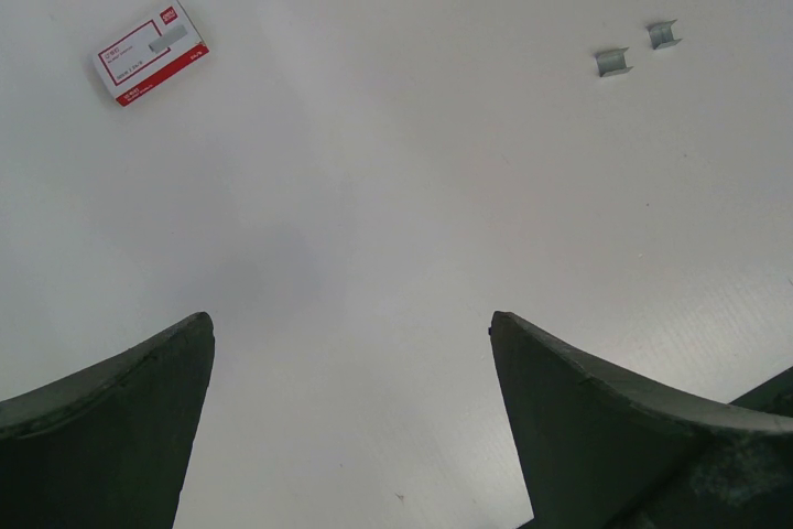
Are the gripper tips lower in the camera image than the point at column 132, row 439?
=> no
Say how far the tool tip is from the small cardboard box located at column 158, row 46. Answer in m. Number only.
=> 0.256
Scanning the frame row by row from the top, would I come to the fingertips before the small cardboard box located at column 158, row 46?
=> no
